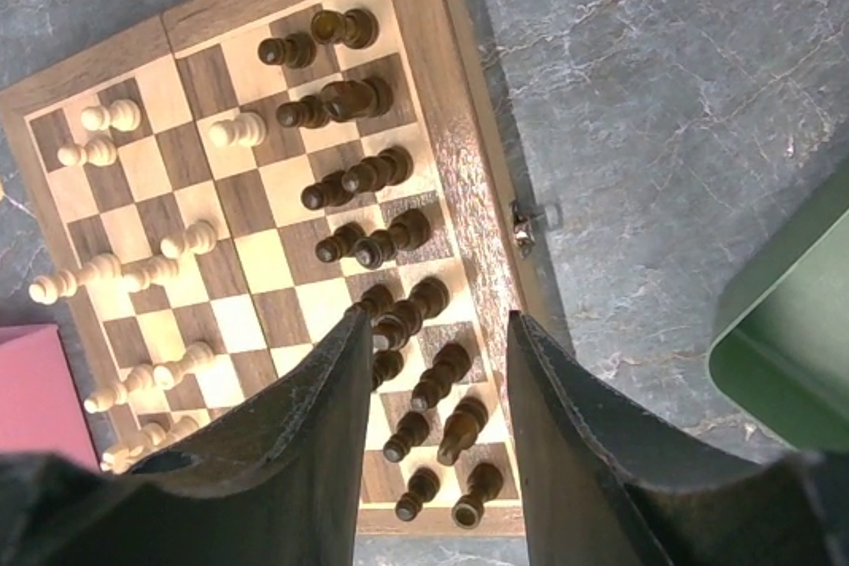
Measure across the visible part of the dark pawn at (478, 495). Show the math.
Actual size: about 3.2 cm
Edge pixels: (462, 526), (494, 465)
Size in pixels = sqrt((494 - 462)^2 + (526 - 465)^2) = 69 px
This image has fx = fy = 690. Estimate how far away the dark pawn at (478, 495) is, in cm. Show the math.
Distance from the camera = focal length * actual size / size in pixels = 690 * 3.2 / 69 = 32.0 cm
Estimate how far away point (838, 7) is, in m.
0.249
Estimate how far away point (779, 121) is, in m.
0.266
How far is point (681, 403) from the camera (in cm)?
31.1
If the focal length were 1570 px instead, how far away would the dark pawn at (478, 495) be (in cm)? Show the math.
Distance from the camera = focal length * actual size / size in pixels = 1570 * 3.2 / 69 = 72.8 cm
